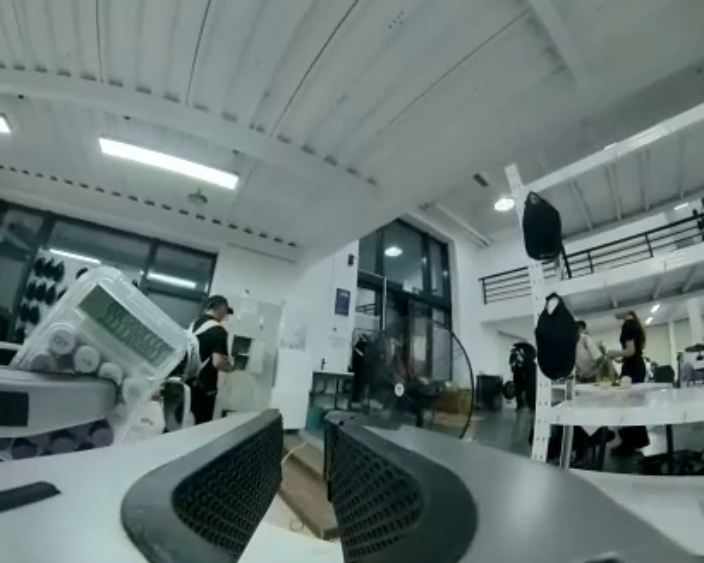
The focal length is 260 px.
distance from the calculator seen at <105, 332> to point <251, 189>:
2.8 meters
closer one (point <136, 272>, the calculator seen at <105, 332>):
the calculator seen at <105, 332>
point <294, 194> distance from lens:
2.7 meters
distance point <526, 282> to point <141, 359>:
8.0 meters
camera-to-point <459, 71> distance:
1.4 meters
point <251, 189> camera depth:
2.6 meters
point <526, 282> depth value:
6.5 meters
range to point <320, 88>:
1.5 meters
